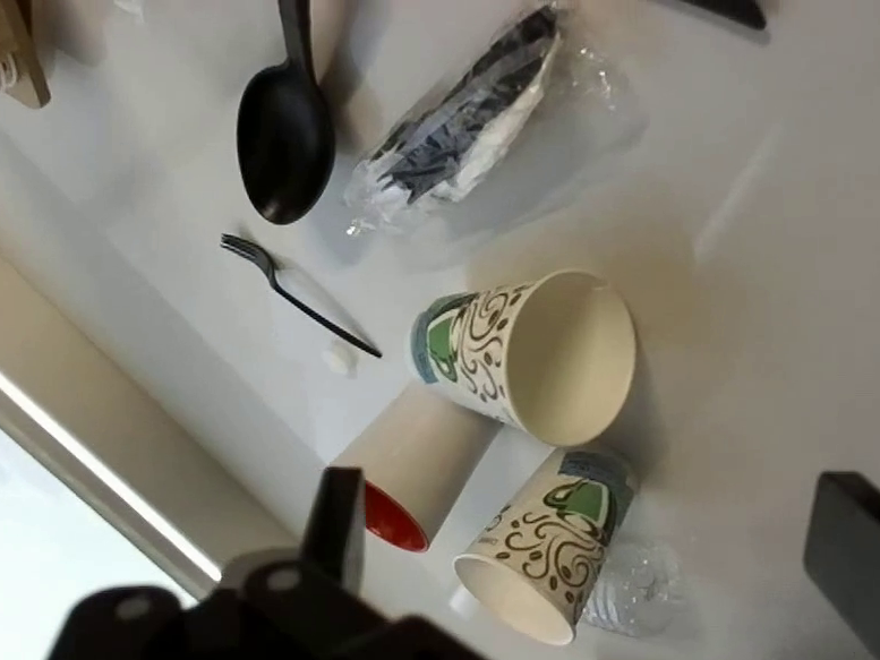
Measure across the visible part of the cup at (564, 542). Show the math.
Physical size: about 7.1 cm
Edge pixels: (498, 514), (604, 559)
Size in pixels = sqrt((604 - 498)^2 + (559 - 514)^2) = 115 px
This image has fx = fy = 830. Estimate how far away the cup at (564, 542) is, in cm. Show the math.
Depth = focal length * physical size / size in pixels = 830 * 7.1 / 115 = 51.2 cm
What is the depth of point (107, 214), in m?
0.749
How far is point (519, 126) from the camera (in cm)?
34.5
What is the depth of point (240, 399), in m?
0.915
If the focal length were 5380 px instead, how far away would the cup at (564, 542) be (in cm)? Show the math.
Depth = focal length * physical size / size in pixels = 5380 * 7.1 / 115 = 332.2 cm
